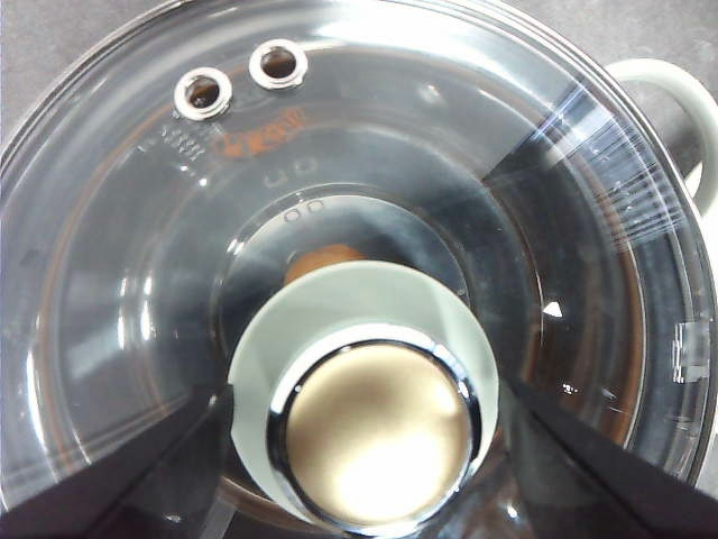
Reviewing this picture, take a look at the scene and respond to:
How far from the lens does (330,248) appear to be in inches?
10.14

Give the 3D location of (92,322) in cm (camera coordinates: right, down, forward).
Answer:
(-10.4, 2.0, 18.9)

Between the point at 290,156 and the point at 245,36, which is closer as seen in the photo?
the point at 245,36

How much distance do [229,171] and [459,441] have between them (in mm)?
148

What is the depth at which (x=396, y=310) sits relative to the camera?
11.7cm

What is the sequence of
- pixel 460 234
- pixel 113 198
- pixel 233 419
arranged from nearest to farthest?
pixel 233 419, pixel 113 198, pixel 460 234

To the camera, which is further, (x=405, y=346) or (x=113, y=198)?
(x=113, y=198)

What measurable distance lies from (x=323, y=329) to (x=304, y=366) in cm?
1.4

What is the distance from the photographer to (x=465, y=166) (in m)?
0.236

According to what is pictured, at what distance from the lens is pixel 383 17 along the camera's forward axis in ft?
0.498

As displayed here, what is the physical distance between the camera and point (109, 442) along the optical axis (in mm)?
193

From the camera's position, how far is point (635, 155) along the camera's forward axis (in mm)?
167

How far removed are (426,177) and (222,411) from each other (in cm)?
16.2

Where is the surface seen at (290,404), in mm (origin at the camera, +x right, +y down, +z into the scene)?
(-17, 28, 104)

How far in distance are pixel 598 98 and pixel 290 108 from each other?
101 millimetres

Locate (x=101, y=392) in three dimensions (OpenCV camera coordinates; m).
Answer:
(-0.104, 0.047, 0.195)

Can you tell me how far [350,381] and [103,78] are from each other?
0.112m

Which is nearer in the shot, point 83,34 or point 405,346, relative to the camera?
point 405,346

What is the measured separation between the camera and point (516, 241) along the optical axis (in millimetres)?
245

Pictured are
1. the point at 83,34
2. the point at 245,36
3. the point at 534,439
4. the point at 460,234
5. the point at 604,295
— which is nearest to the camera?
the point at 534,439

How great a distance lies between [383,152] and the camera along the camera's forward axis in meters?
0.233

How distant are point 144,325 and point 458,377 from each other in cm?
16.2

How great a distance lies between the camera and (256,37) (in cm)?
15.0
